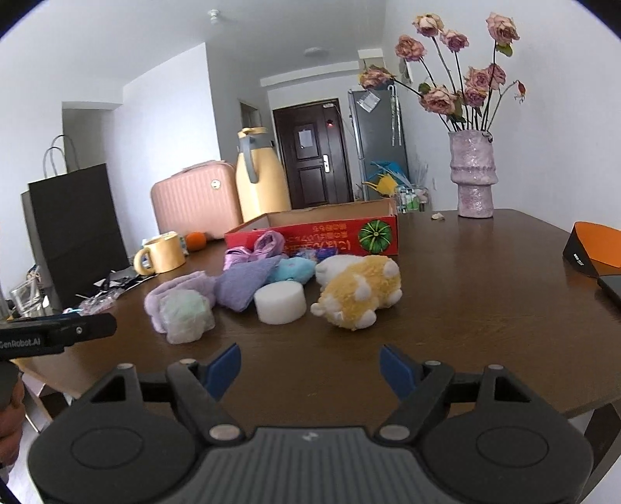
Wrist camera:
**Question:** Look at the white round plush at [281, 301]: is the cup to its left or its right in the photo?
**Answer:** left

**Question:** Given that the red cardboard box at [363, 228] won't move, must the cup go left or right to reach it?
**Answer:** right

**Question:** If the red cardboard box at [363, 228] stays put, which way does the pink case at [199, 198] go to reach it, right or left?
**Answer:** right

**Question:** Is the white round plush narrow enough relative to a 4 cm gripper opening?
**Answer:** No.

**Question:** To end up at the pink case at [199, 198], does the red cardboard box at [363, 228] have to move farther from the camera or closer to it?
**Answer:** farther

